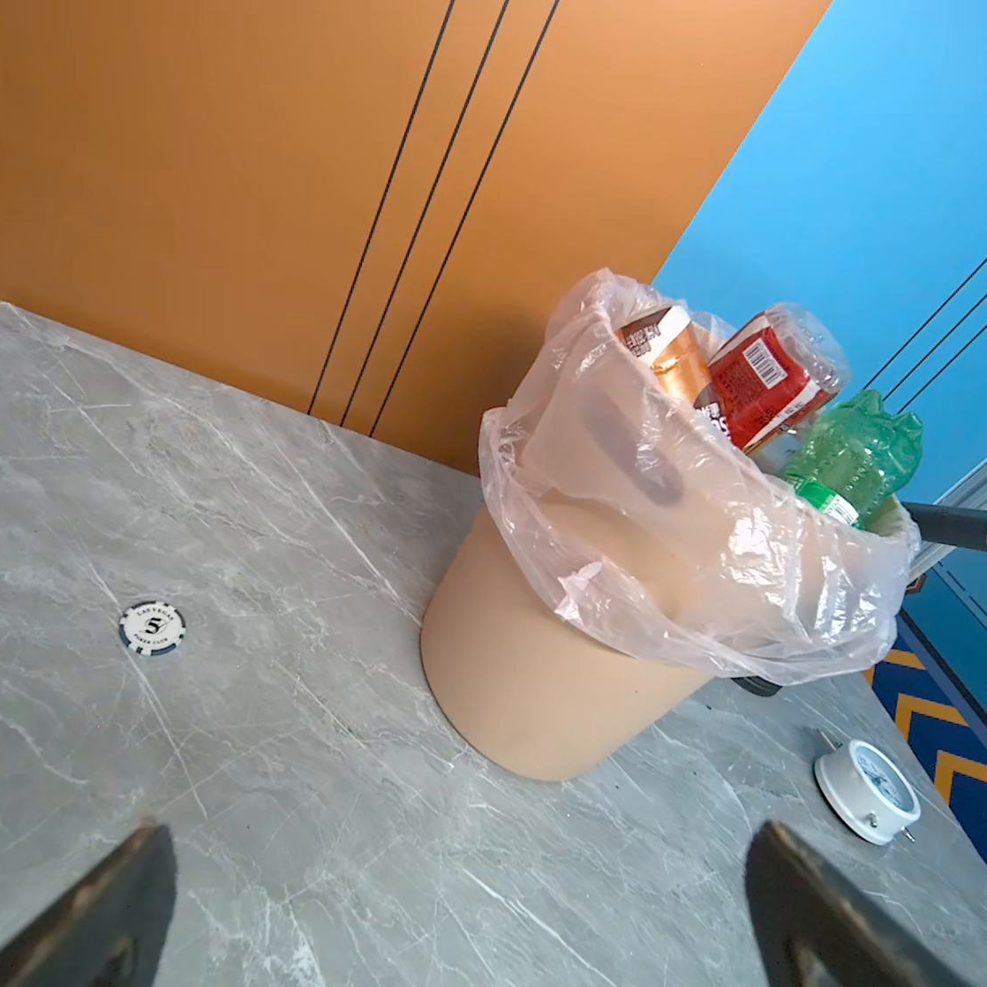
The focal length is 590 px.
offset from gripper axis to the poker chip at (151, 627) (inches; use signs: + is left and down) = [8.1, 6.0]
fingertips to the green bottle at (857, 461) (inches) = 14.4
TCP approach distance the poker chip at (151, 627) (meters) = 0.269
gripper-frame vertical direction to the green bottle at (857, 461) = down
